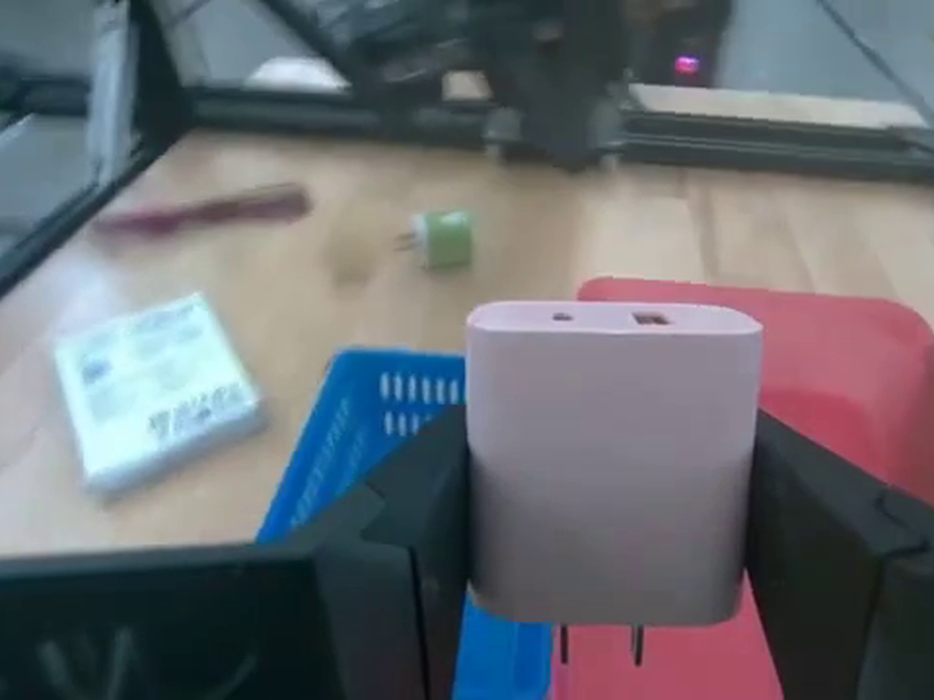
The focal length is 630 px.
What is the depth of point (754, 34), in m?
3.32
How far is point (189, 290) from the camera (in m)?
0.42
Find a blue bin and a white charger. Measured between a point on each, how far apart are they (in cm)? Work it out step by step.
Blue bin: pixel (388, 387), depth ≈ 31.8 cm
White charger: pixel (613, 385), depth ≈ 8.3 cm
Offset across the image ≈ 9.2 cm
Depth offset = 31.8 - 8.3 = 23.5 cm
Total distance = √(offset across the image² + depth offset²) = √(9.2² + 23.5²) = 25.2 cm
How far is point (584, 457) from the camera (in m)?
0.08
